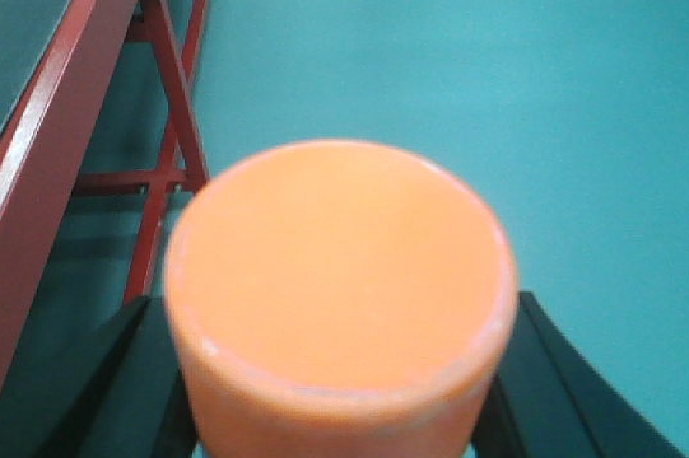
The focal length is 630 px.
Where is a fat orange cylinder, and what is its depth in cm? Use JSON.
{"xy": [339, 258], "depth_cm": 9.7}
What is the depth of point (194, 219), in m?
0.101
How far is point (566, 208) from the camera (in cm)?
149.7
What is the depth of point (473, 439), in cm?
10.0
